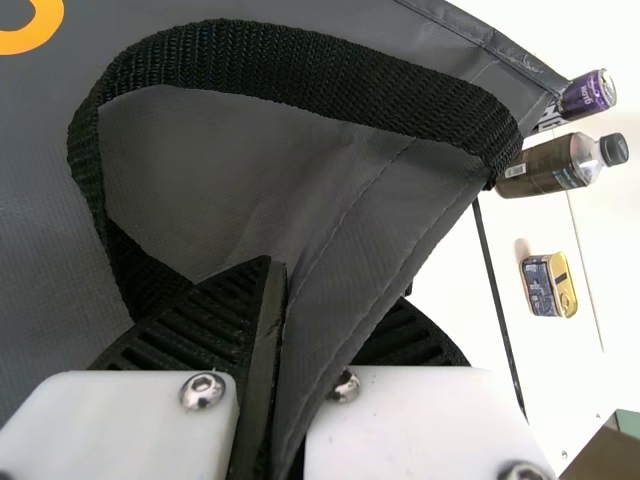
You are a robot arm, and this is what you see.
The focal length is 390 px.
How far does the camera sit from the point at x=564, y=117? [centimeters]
56.3 cm
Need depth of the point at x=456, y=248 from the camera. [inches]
20.7 in
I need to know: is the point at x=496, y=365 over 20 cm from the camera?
yes
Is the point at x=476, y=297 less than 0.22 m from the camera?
no
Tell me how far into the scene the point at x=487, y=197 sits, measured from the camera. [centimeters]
58.5 cm
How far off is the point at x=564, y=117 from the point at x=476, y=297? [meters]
0.295 m
